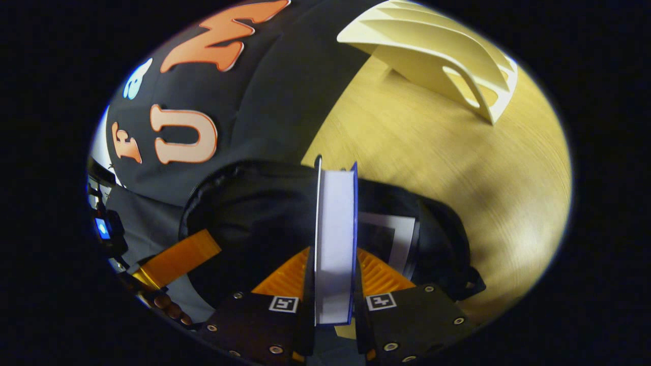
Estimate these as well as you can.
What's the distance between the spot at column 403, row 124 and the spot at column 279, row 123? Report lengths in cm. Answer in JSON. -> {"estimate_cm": 41.6}
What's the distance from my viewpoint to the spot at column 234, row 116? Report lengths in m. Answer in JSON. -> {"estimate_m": 0.414}
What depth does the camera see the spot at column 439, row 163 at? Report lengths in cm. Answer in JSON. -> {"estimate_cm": 19.5}
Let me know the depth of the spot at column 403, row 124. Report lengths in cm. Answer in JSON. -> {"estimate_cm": 25.9}
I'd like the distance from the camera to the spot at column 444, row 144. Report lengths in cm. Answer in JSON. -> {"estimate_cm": 18.8}
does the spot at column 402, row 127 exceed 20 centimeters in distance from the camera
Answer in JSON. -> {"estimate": true}
